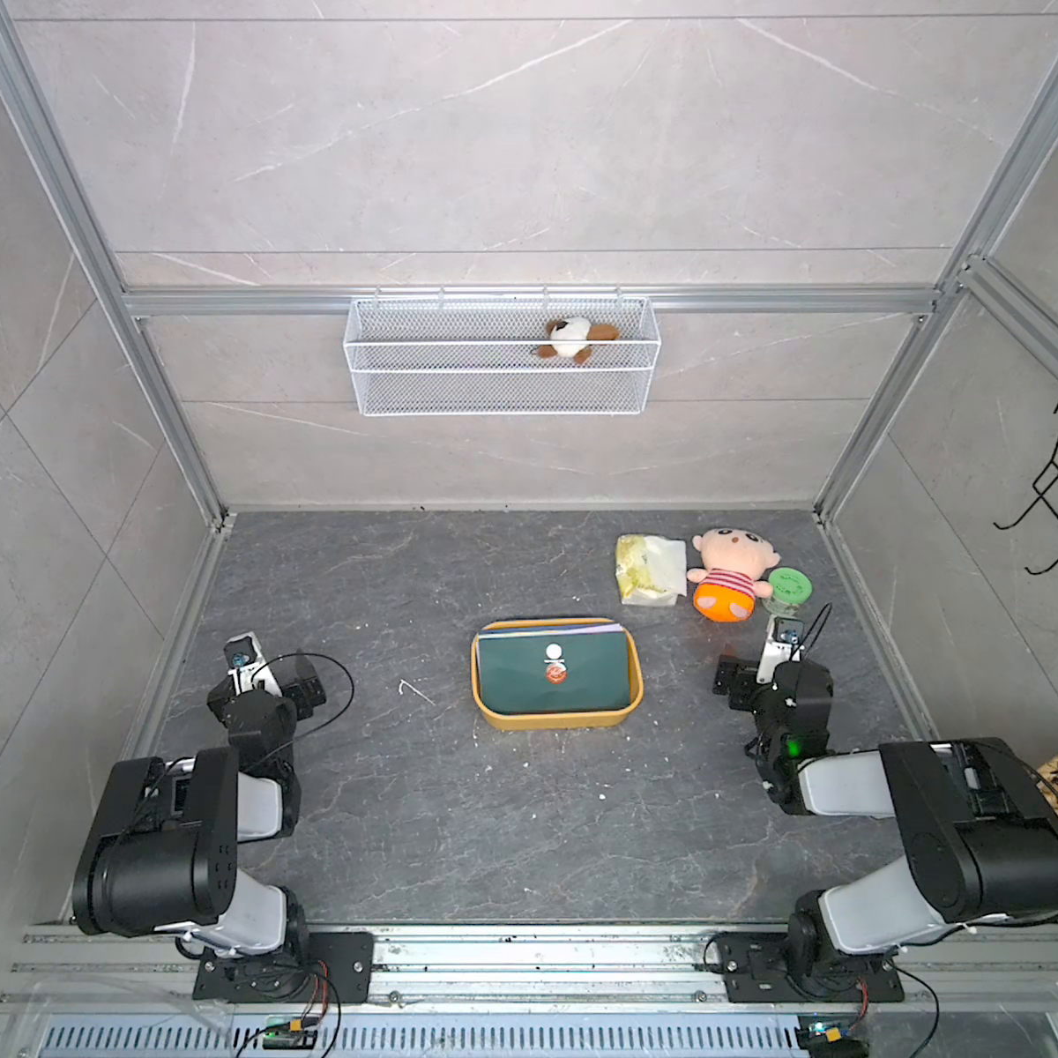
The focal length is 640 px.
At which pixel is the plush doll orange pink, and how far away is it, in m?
(728, 584), 1.043 m
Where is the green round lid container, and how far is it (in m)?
(792, 588), 1.049 m
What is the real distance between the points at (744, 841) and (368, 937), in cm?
49.4
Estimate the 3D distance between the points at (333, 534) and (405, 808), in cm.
53.4
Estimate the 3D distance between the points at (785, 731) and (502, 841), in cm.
38.0
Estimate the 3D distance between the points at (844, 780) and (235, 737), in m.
0.619
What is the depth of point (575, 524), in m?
1.207
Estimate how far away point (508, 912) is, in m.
0.791
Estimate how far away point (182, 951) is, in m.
0.755
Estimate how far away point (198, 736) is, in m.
0.944
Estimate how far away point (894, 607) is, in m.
1.101
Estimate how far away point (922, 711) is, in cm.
101.5
